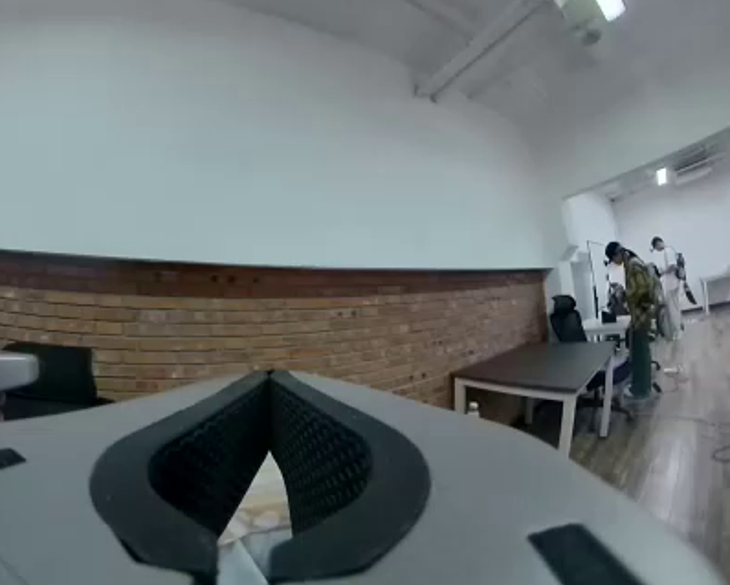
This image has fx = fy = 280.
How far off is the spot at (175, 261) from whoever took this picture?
0.886m
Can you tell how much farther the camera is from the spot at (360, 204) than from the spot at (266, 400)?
1.316m
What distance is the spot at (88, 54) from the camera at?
0.560m
